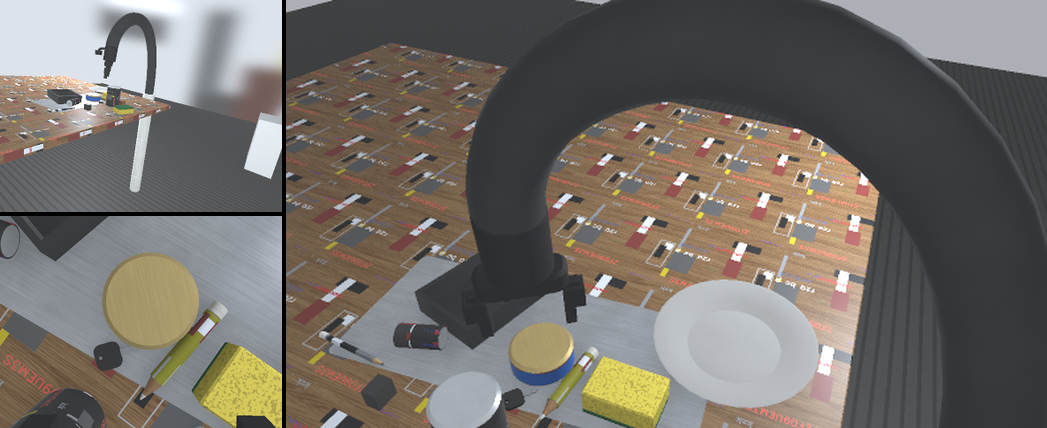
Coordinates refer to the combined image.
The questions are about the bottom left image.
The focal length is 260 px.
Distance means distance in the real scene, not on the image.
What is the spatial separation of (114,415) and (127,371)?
0.154ft

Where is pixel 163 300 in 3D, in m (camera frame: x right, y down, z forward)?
(0.019, -0.018, 0.220)

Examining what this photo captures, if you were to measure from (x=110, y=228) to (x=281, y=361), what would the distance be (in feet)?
0.710

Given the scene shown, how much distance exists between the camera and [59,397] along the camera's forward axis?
0.225m

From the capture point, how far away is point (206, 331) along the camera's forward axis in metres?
0.239

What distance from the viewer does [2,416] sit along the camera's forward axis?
10.17 inches

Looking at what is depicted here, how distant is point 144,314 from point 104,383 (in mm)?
87

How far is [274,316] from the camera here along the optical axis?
0.838ft

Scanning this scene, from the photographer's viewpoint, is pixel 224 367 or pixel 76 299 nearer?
pixel 224 367

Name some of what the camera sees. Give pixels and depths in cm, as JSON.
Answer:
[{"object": "key", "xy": [111, 355], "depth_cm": 25.3}, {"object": "can", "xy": [150, 301], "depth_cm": 22.0}, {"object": "sponge", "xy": [242, 387], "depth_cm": 21.8}, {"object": "marker", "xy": [185, 347], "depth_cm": 23.9}]

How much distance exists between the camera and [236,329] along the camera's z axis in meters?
0.256

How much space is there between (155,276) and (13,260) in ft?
0.478

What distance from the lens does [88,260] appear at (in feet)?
0.832

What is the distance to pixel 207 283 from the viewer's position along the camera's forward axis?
0.254m

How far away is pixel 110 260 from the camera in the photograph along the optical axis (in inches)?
9.99

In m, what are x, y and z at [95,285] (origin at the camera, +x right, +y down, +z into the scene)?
(-0.045, -0.036, 0.254)
